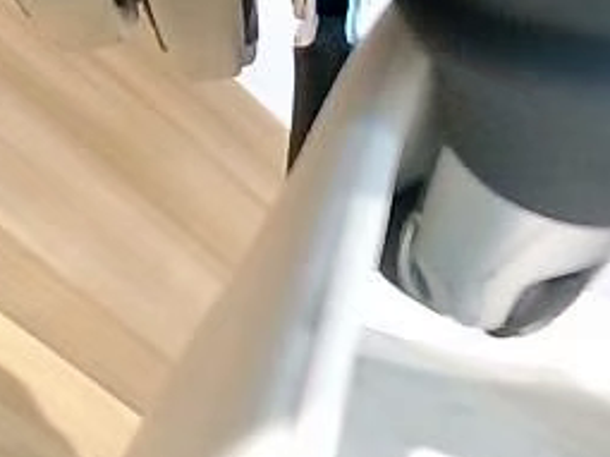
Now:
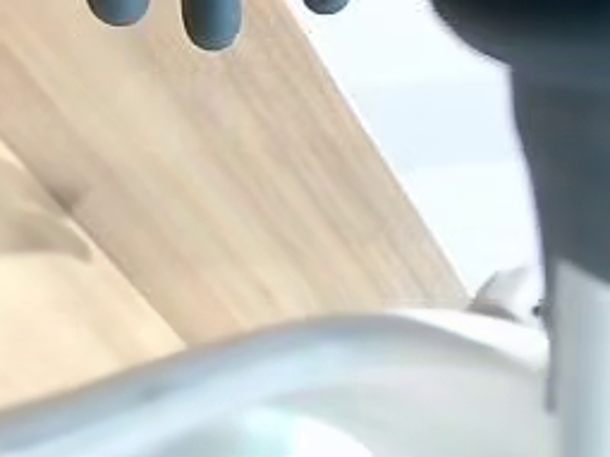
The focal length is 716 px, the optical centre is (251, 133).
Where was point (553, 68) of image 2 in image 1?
on the gripper
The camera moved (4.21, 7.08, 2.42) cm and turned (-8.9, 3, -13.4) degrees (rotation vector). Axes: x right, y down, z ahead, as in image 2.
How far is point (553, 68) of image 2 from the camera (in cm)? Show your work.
Same point in image 1: it moves with the camera, so can't triangulate
Estimated depth ≈ 5.6 cm
